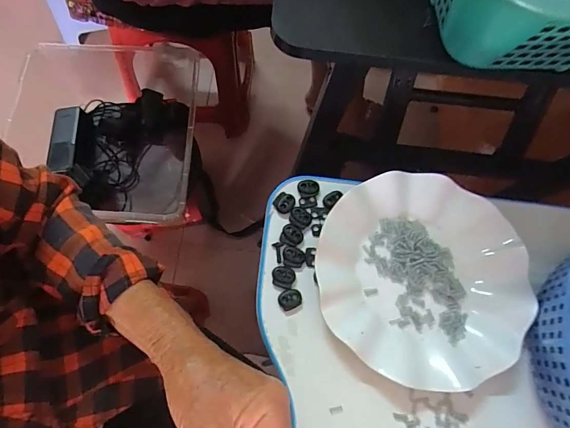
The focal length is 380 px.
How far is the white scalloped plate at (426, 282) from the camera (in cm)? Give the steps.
Edges: (316, 282), (529, 282)
Actual span ≈ 19.2 cm
Span in pixels = 529 - 316 = 213 px
Depth = focal length · actual span / span in pixels = 380 · 19.2 / 213 = 34.3 cm
